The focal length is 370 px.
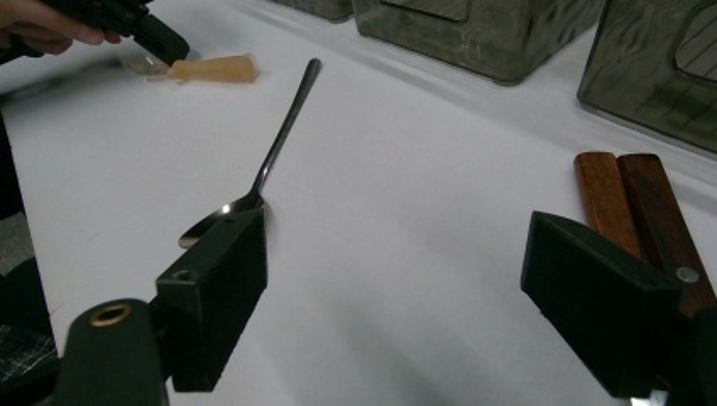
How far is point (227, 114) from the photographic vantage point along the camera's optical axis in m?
0.264

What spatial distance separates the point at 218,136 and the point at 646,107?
0.241 metres

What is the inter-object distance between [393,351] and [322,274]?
46mm

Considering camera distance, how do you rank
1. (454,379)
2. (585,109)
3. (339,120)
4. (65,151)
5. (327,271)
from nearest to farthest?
(454,379) → (327,271) → (585,109) → (339,120) → (65,151)

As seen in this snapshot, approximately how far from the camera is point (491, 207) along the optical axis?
0.166 meters

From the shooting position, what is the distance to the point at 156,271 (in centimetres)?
18.3

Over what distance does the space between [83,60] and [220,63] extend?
0.217 meters

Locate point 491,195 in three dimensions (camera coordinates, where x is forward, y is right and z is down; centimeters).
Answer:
(17.0, 6.2, -0.3)

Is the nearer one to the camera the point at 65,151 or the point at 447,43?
the point at 447,43

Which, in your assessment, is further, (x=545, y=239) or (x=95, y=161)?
(x=95, y=161)

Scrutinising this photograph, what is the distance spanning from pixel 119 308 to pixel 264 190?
14.3cm

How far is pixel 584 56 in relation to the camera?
0.223m

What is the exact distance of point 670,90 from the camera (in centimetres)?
15.8

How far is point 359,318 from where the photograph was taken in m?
0.145

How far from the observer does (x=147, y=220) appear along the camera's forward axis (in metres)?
0.209

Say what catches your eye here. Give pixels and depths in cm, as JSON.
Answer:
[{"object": "tan handle", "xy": [215, 70], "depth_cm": 29.4}, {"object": "metal spoon", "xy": [271, 159], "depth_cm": 21.9}]

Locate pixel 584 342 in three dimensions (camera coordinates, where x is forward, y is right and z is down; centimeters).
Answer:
(7.5, 4.7, 2.9)

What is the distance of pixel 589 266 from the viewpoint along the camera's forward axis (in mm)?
73
